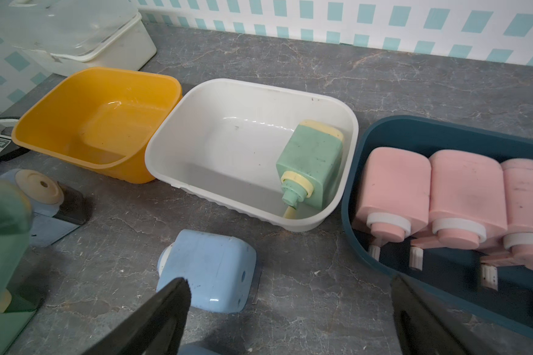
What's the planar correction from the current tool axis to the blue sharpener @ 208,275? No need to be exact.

6 cm left and 5 cm down

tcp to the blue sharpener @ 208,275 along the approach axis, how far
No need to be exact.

5 cm

